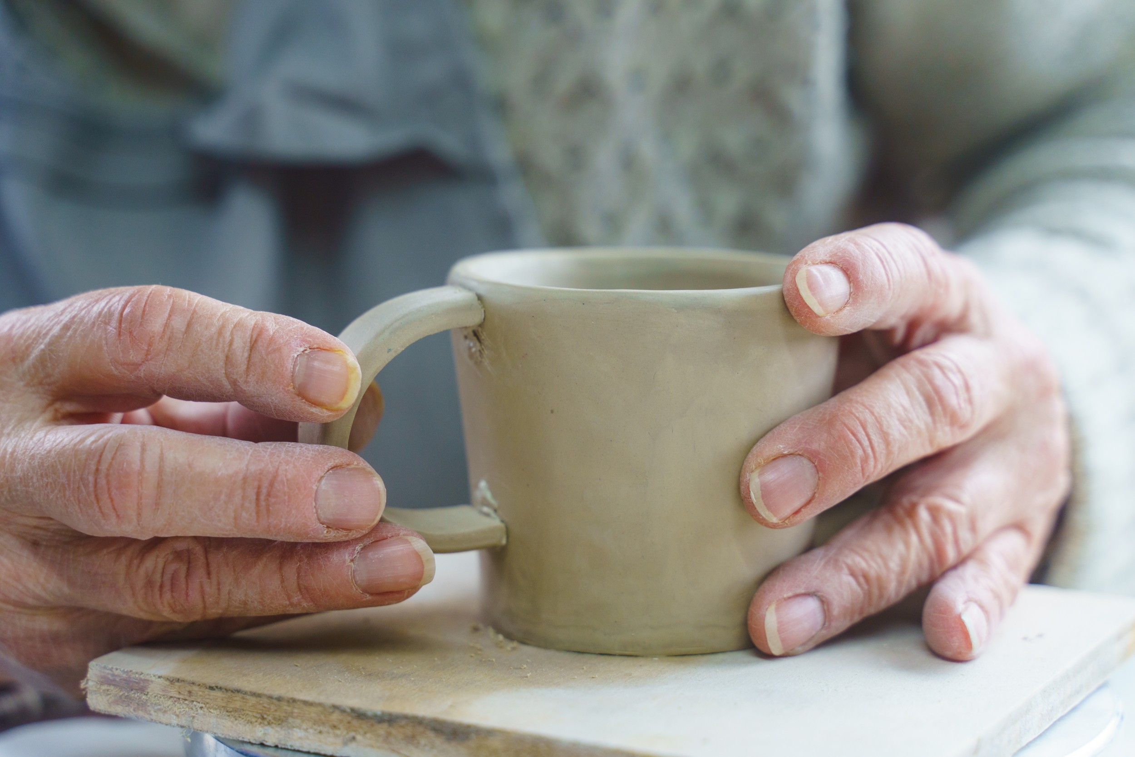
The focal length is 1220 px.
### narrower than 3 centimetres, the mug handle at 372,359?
no

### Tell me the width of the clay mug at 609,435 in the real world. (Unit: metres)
0.087

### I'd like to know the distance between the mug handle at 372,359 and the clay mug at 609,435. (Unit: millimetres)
50

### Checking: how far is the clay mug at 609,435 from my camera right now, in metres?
0.243

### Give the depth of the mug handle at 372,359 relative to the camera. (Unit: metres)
0.242

